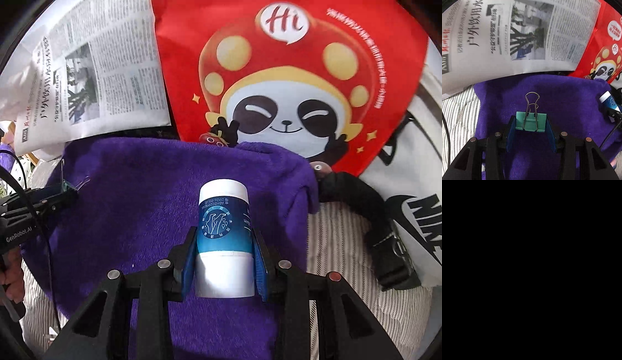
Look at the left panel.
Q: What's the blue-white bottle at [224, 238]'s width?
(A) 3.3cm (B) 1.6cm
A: A
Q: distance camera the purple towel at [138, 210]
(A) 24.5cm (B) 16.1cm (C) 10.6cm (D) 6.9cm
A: B
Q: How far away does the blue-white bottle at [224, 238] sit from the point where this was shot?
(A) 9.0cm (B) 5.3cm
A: A
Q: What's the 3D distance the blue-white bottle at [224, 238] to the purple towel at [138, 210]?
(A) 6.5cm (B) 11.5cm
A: B
